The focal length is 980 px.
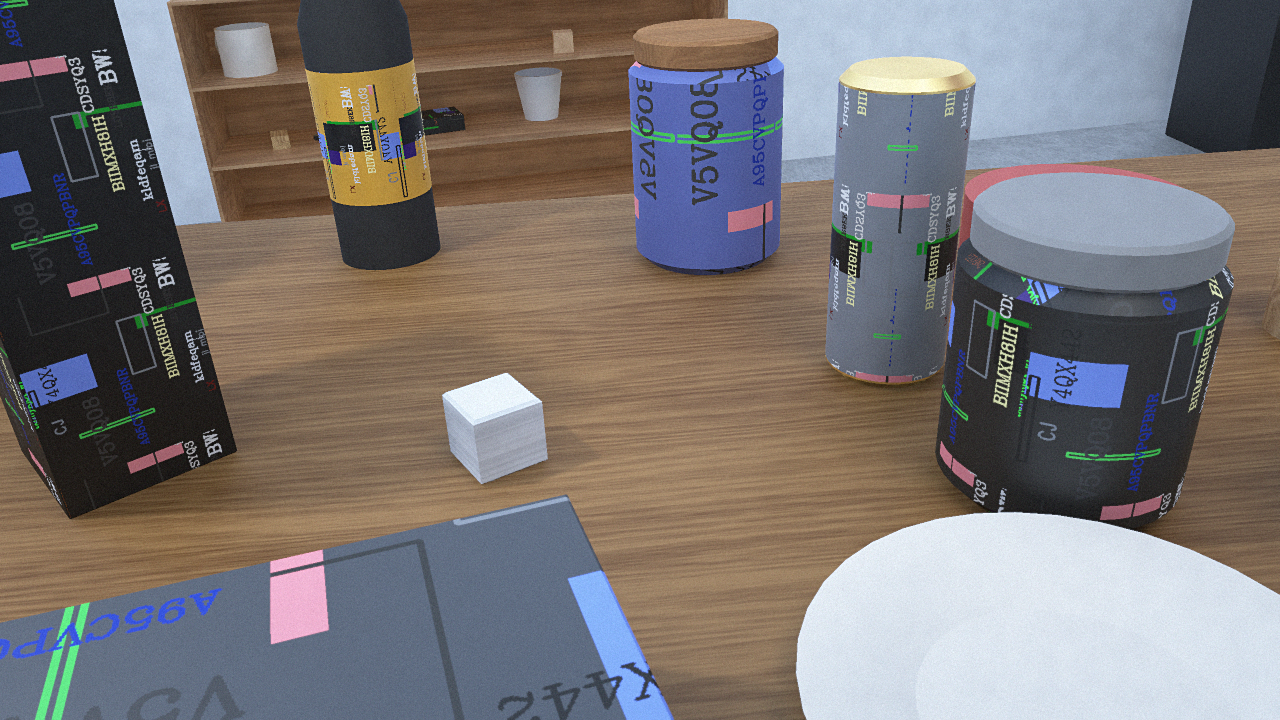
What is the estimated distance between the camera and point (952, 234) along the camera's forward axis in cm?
40.7

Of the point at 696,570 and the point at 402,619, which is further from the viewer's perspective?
the point at 696,570

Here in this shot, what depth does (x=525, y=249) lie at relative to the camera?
60.7cm

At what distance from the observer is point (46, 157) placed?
1.079 feet

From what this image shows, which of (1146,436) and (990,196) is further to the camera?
(990,196)

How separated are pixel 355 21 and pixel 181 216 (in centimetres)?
236.2

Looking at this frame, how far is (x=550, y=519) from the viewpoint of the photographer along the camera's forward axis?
25.7cm

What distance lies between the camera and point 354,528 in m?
0.360

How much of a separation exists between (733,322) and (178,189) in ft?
8.121

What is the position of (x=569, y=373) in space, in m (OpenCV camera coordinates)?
(-0.033, 0.006, 0.460)

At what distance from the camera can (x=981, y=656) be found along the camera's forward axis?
0.285 metres

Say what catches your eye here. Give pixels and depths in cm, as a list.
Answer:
- block (495, 427): 37.3 cm

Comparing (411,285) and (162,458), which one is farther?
(411,285)

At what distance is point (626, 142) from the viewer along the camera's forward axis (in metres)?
1.998

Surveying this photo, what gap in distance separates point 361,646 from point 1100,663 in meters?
0.205

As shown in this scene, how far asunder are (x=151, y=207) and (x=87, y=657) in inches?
7.53

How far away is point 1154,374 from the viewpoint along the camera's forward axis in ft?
0.994

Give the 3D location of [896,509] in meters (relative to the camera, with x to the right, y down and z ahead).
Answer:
(0.093, 0.054, 0.356)
